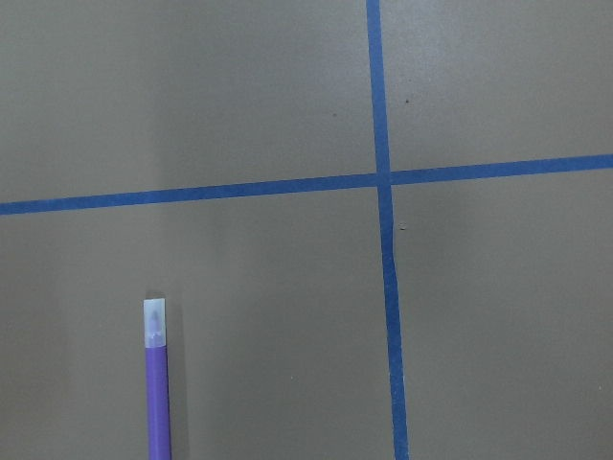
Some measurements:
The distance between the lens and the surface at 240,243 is 13.3 in.
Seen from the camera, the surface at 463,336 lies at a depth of 12.5 in.
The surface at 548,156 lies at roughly 12.5 in from the camera.
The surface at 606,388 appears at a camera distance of 12.0 in.
